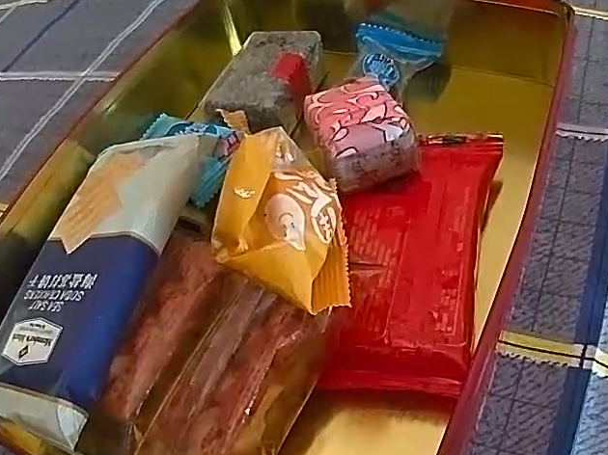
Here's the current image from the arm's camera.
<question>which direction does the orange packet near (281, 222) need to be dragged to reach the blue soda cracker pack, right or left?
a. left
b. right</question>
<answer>a. left</answer>
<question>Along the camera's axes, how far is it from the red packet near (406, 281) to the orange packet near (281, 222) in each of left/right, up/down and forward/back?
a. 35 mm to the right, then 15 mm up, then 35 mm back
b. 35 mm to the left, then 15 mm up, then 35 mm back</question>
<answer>b. 35 mm to the left, then 15 mm up, then 35 mm back</answer>
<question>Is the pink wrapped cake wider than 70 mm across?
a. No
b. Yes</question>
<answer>a. No</answer>
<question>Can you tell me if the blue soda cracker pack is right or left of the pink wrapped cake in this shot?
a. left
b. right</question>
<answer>a. left</answer>
